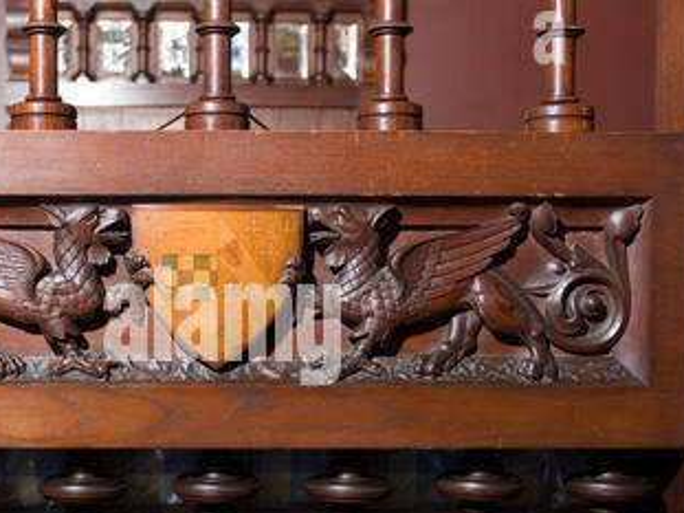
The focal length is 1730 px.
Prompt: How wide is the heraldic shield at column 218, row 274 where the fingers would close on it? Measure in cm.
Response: 11.2 cm

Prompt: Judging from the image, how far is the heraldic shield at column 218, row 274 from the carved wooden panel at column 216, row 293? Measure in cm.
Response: 1.4 cm

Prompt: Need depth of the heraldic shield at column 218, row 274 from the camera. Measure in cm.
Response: 116.8 cm

